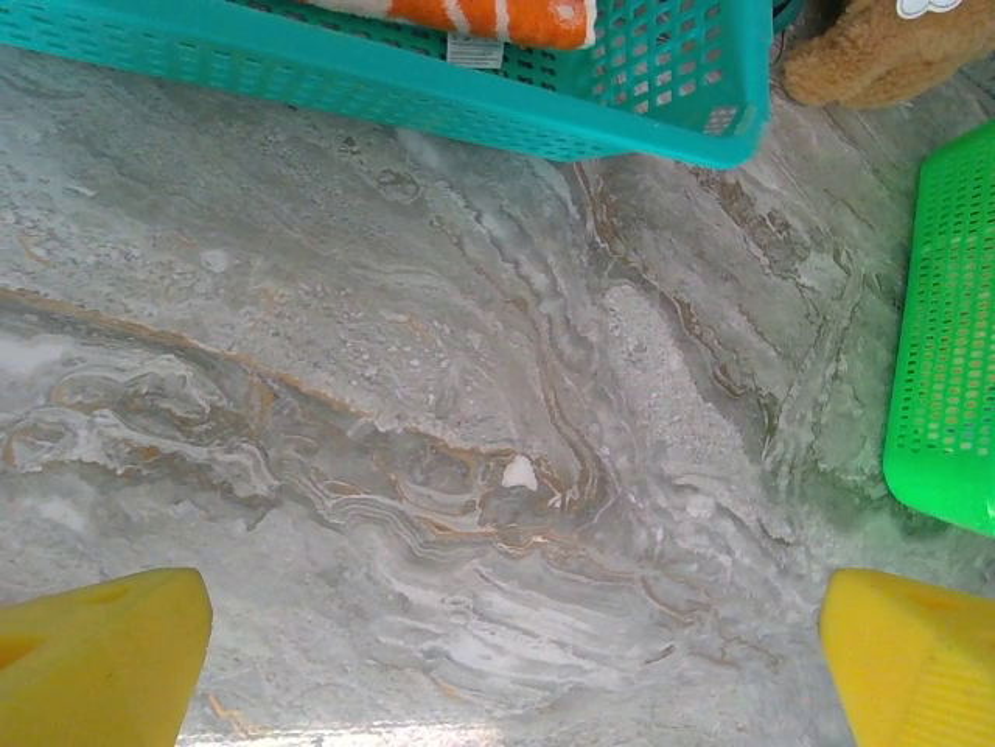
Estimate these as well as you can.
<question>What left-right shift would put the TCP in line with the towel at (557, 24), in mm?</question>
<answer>About 21 mm right, I think.</answer>
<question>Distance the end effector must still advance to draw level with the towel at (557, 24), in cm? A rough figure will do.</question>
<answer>28 cm along the approach axis.</answer>
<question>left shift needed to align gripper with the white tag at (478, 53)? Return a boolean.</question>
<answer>true</answer>
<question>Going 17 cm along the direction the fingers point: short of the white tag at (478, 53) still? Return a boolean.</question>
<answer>true</answer>
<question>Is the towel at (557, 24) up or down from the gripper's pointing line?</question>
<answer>The gripper should go up.</answer>
